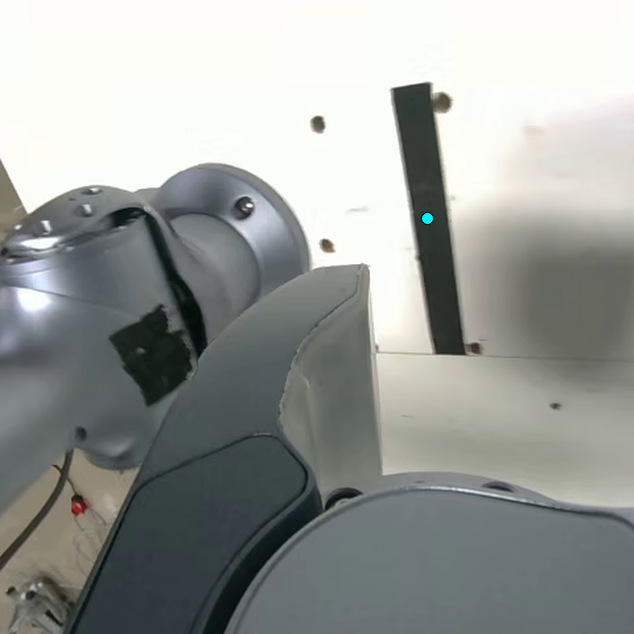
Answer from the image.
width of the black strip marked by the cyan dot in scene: 0.018 metres
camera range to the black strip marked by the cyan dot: 0.269 metres
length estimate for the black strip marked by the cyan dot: 0.148 metres
